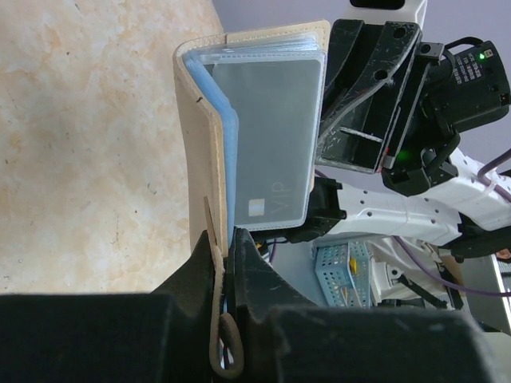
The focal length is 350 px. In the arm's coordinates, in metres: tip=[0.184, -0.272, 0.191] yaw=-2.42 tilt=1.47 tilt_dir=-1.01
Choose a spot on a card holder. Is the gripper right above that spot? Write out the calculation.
Card holder: at (201, 117)
Where the gripper would land: (3, 286)
Error right in the picture ≈ -0.052 m (measured parallel to the ground, though from here the point appears right of the landing spot)
Error up in the picture ≈ 0.019 m
Picture right, in the arm's axes = (cos(yaw), sin(yaw)) = (cos(-2.42), sin(-2.42)) = (-0.751, -0.661)
Picture up, in the arm's axes = (-sin(yaw), cos(yaw)) = (0.661, -0.751)
Move = error right × picture right + error up × picture up = -0.052 × (-0.751, -0.661) + 0.019 × (0.661, -0.751) = (0.052, 0.020) m
Target = tip + move = (0.184, -0.272) + (0.052, 0.020) = (0.236, -0.252) m
Length of the move = √(0.052² + 0.020²) = 0.056 m
Lined up (within 0.02 m)? 0.056 ≥ 0.02, so no
